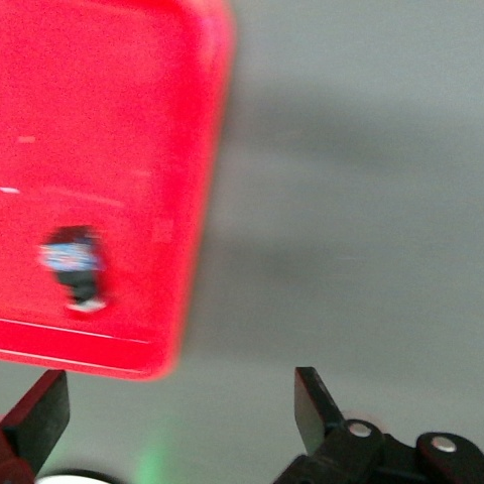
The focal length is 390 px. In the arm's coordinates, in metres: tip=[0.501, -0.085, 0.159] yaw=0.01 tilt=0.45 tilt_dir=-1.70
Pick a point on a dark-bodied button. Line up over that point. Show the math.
Dark-bodied button: pixel (73, 264)
Where the gripper would land: (207, 216)
Gap right in the image ≈ -0.103 m
Gap up in the image ≈ -0.027 m
Image right, in the arm's axes = (cos(yaw), sin(yaw)) = (cos(0.01), sin(0.01)) = (1.000, 0.010)
Image up, in the arm's axes = (-sin(yaw), cos(yaw)) = (-0.010, 1.000)
Move = gap right × image right + gap up × image up = -0.103 × (1.000, 0.010) + (-0.027) × (-0.010, 1.000) = (-0.103, -0.028) m
New position = tip + move = (0.501, -0.085) + (-0.103, -0.028) = (0.398, -0.113) m
Length of the move = √((-0.103)² + (-0.028)²) = 0.107 m
Lined up to begin with (within 0.02 m)? 0.107 ≥ 0.02, so no
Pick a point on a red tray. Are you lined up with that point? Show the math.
Red tray: pixel (34, 102)
Where the gripper would land: (207, 216)
Gap right in the image ≈ -0.116 m
Gap up in the image ≈ 0.089 m
Image right, in the arm's axes = (cos(yaw), sin(yaw)) = (cos(0.01), sin(0.01)) = (1.000, 0.010)
Image up, in the arm's axes = (-sin(yaw), cos(yaw)) = (-0.010, 1.000)
Move = gap right × image right + gap up × image up = -0.116 × (1.000, 0.010) + 0.089 × (-0.010, 1.000) = (-0.117, 0.088) m
New position = tip + move = (0.501, -0.085) + (-0.117, 0.088) = (0.384, 0.003) m
Length of the move = √((-0.117)² + 0.088²) = 0.146 m
Lined up (within 0.02 m)? 0.146 ≥ 0.02, so no
